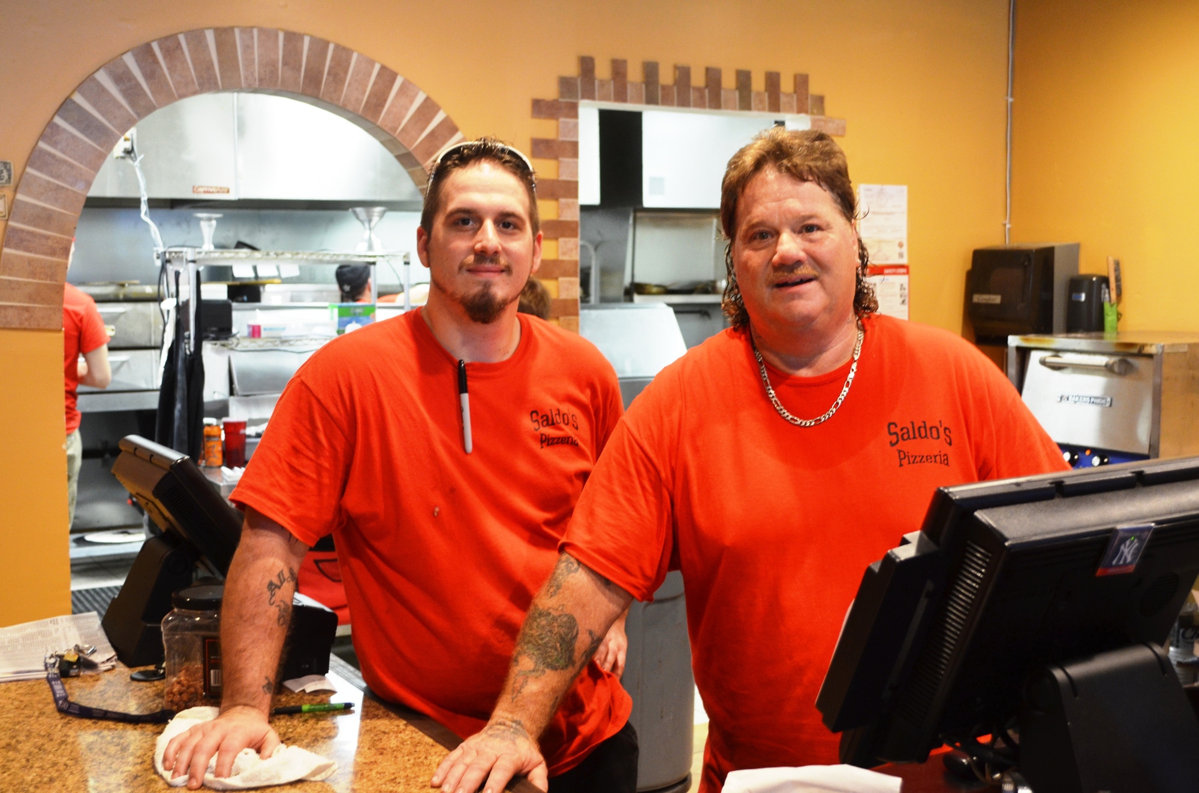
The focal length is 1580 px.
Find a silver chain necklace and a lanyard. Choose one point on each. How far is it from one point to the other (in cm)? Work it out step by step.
Silver chain necklace: at (833, 405), depth ≈ 225.3 cm
Lanyard: at (95, 711), depth ≈ 224.6 cm
Difference across the image ≈ 113.7 cm
Depth difference = 225.3 - 224.6 = 0.7 cm
Straight-line distance = √(difference across the image² + depth difference²) = √(113.7² + 0.7²) = 113.7 cm
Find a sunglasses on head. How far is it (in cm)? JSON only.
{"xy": [477, 142], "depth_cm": 251.1}
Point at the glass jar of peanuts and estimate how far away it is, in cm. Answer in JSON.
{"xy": [193, 648], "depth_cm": 226.8}
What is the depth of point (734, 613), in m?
2.20
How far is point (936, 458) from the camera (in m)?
2.21
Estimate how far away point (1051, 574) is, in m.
1.67
